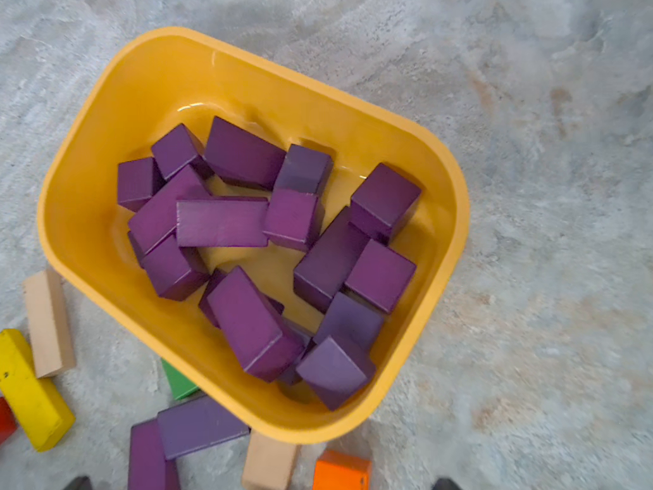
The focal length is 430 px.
* **nearest pick (point (600, 250), point (236, 98)):** point (600, 250)
* **point (52, 279) to point (616, 166) straight line:** 377 millimeters
* **closest between point (52, 279) and point (616, 166):** point (616, 166)
* **point (85, 185) camera range:** 260 millimeters
* **point (614, 59) z-depth:** 273 millimeters
* **point (621, 18) distance to camera:** 278 millimeters
* **dist point (85, 185) to point (621, 18):** 338 millimeters
